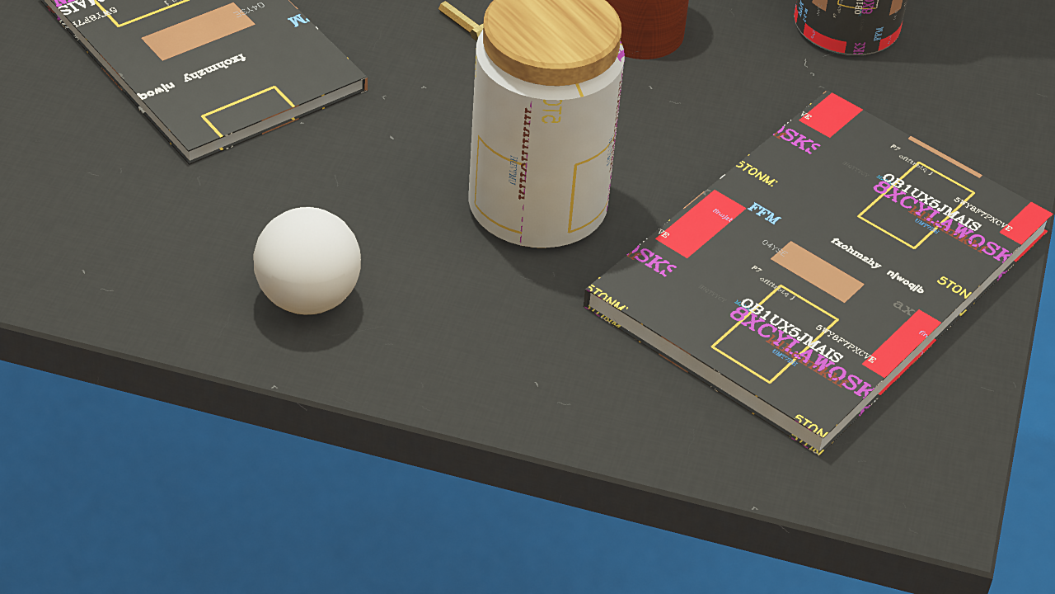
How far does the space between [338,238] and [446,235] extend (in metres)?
0.095

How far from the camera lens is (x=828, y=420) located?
1139mm

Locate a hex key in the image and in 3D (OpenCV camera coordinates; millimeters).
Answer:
[461, 20], at (-40, -168, 1364)

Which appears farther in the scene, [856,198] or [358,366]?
[856,198]

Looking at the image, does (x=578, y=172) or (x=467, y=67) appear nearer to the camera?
(x=578, y=172)

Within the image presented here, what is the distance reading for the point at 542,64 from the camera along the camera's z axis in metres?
1.142

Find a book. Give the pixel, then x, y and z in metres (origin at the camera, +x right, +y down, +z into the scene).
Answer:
(818,268), at (0.158, -0.015, 1.216)

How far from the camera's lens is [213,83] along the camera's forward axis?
130.1 cm

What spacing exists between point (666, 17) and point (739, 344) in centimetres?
25.4

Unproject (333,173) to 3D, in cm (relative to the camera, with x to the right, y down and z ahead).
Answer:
(-11.0, -7.0, 126.9)

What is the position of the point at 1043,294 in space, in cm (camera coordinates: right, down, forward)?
(57.6, -0.2, 250.3)

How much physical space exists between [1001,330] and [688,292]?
0.562 feet

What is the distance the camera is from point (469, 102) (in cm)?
131.9

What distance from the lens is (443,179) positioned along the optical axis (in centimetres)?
127.1

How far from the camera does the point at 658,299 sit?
1.192 m

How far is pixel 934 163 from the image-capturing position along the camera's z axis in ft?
4.207

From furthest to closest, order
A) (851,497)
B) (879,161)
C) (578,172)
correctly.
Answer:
(879,161), (578,172), (851,497)

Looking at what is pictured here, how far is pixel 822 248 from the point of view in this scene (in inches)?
48.32

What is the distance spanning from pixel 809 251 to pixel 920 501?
0.169 meters
